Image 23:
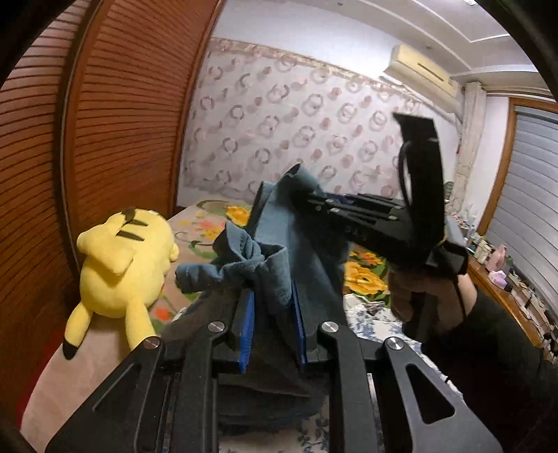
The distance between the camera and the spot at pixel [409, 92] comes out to 1.5 m.
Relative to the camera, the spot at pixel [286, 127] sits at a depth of 1.8 m.
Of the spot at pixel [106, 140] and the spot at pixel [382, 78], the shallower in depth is the spot at pixel [106, 140].
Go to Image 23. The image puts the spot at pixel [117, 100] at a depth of 0.4 m.
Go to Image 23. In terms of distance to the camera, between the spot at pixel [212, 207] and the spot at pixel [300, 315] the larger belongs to the spot at pixel [212, 207].
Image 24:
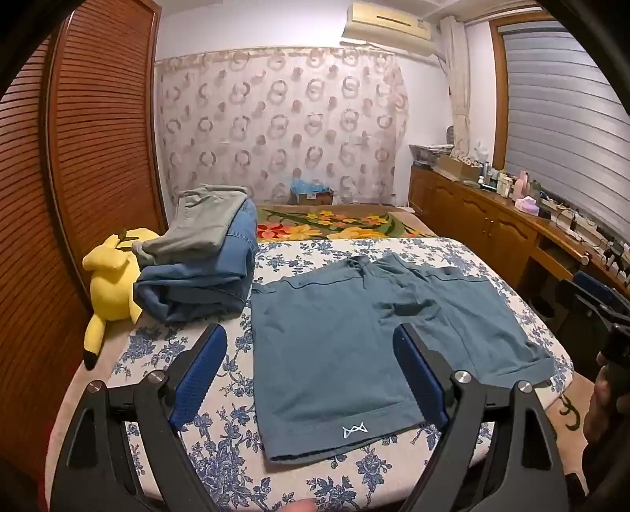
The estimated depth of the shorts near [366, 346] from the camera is 0.3 m.
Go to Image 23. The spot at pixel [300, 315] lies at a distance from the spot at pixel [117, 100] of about 0.8 m.
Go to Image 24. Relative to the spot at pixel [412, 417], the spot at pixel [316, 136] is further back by 1.8 m.
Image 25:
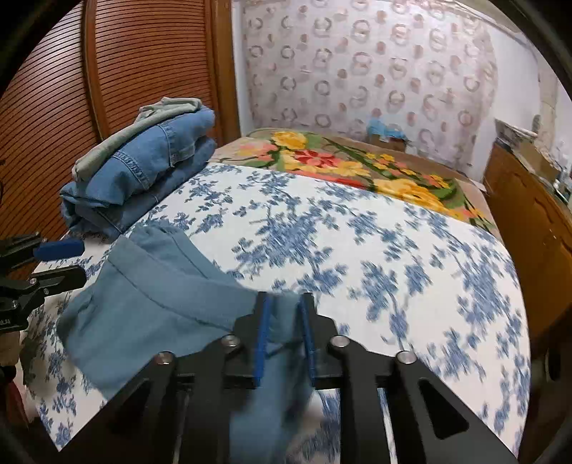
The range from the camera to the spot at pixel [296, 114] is 1.9 m.
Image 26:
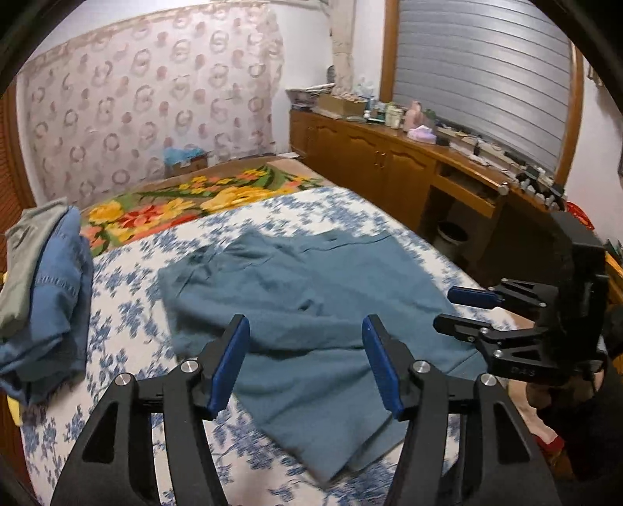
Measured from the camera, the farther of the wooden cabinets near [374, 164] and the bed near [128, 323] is the wooden cabinets.
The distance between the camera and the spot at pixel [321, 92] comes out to 1.7 m.
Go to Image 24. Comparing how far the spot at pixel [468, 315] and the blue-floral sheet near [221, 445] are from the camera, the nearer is the blue-floral sheet near [221, 445].
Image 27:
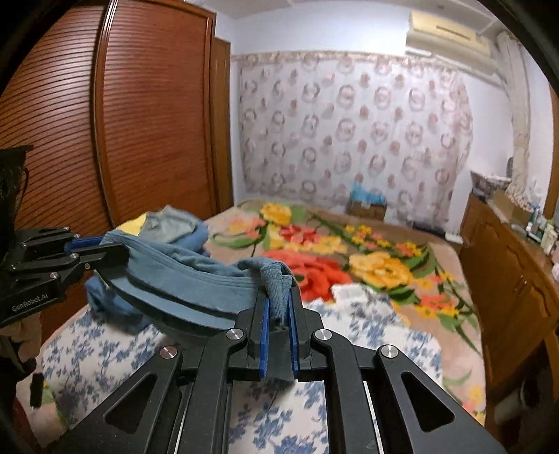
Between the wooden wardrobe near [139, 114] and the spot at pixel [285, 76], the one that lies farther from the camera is the spot at pixel [285, 76].
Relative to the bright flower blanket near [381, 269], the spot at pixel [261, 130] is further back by 1.2 m.
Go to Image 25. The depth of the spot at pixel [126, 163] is 0.2 m.
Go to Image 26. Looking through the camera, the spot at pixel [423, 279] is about 0.3 m away.
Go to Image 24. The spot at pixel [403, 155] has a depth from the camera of 2.1 m.
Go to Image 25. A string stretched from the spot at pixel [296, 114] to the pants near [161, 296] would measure 2.1 m.
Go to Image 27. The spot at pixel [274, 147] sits 2.1 m from the camera.
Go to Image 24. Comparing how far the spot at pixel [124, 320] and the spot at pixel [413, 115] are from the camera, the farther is the spot at pixel [413, 115].
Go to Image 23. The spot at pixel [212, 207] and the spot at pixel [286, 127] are 1.1 m apart.
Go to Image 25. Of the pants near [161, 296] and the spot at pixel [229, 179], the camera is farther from the spot at pixel [229, 179].
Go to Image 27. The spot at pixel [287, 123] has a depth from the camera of 1.9 m.
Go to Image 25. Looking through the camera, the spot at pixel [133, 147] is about 0.2 m away.
